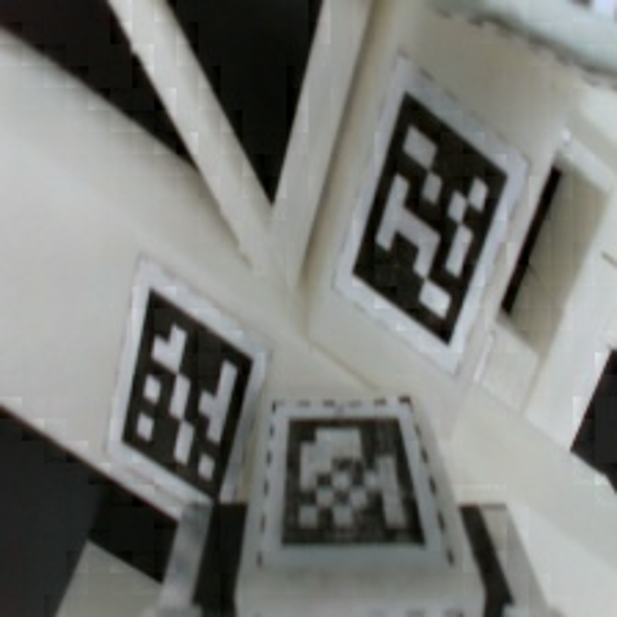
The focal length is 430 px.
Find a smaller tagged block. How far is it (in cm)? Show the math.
Location: (188, 384)
Endpoints: (121, 371), (253, 400)
Apparent size = √((253 − 121)² + (400 − 371)²) = 135 px
True size ≈ 2.4 cm
Distance from the camera = focal length × true size ÷ apparent size = 430 × 2.4 ÷ 135 = 7.6 cm
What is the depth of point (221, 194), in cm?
8.2
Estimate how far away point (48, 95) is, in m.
0.086
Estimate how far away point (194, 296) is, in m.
0.078
